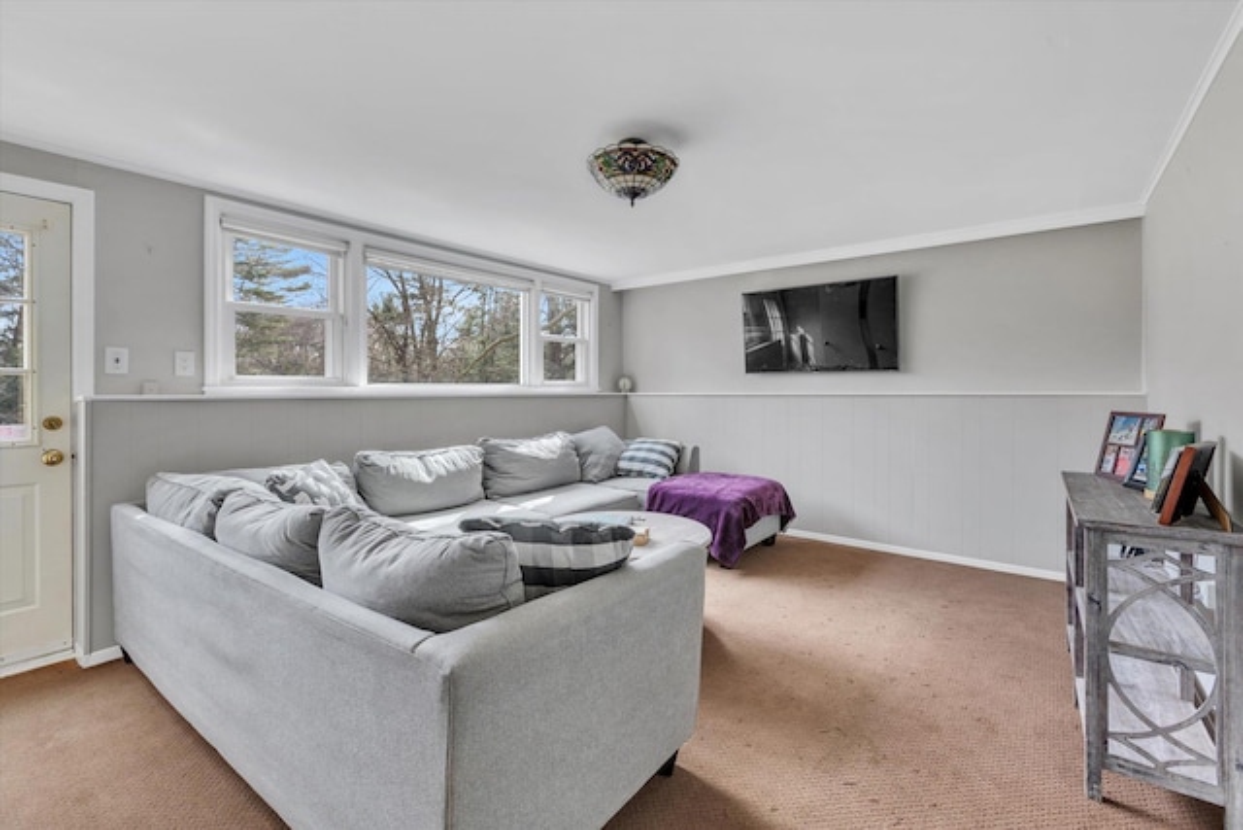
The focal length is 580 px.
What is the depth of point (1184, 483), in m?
1.55
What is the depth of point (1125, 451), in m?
2.38
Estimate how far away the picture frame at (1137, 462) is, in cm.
211.3
